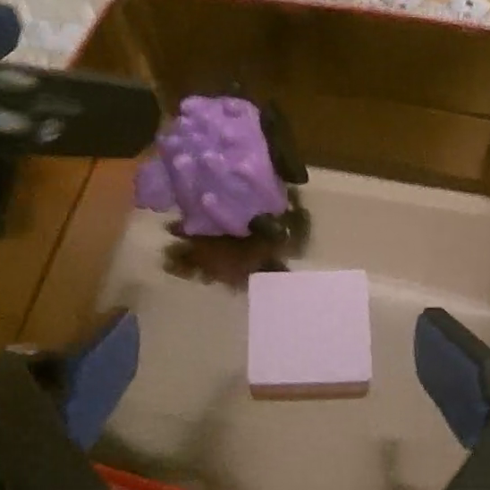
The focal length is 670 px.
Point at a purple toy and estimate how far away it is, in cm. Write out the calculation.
Position in the image: (212, 170)
Edge pixels: (212, 97), (212, 235)
Span in pixels = 235 - 97 = 138 px
Real span ~ 4.9 cm
Distance = focal length * real span / span in pixels = 670 * 4.9 / 138 = 23.8 cm
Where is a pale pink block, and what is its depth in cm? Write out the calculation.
Position in the image: (311, 339)
Edge pixels: (309, 271), (309, 397)
Span in pixels = 397 - 271 = 126 px
Real span ~ 4.4 cm
Distance = focal length * real span / span in pixels = 670 * 4.4 / 126 = 23.4 cm
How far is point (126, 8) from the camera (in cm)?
26.6
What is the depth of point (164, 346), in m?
0.24
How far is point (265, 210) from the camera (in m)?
0.23
